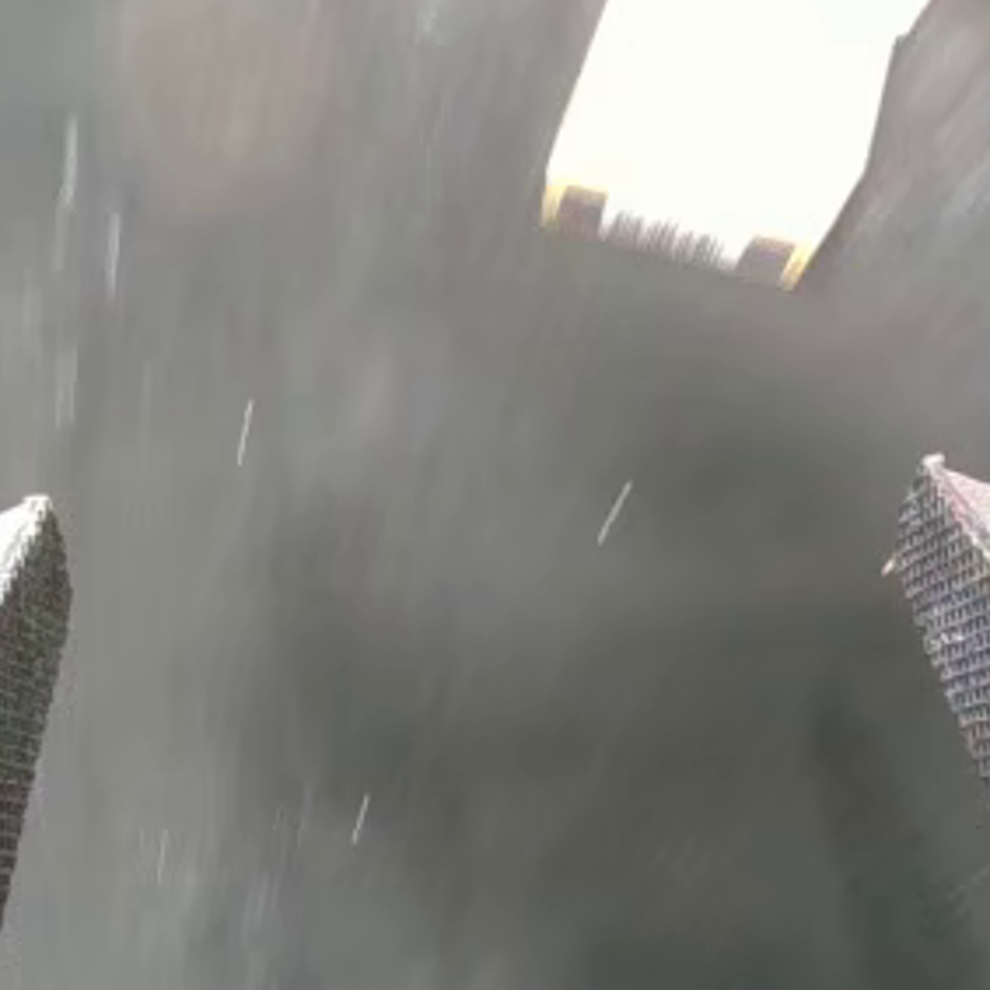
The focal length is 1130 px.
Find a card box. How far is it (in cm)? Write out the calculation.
Pixel: (729, 92)
Opposite edges: (600, 23), (872, 126)
Apparent span = sqrt((872 - 600)**2 + (126 - 23)**2) = 291 px
Physical span ~ 6.6 cm
Distance from the camera = focal length * physical span / apparent span = 1130 * 6.6 / 291 = 25.6 cm
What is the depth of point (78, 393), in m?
0.24
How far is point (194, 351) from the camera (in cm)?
24.3
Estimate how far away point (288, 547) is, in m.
0.22
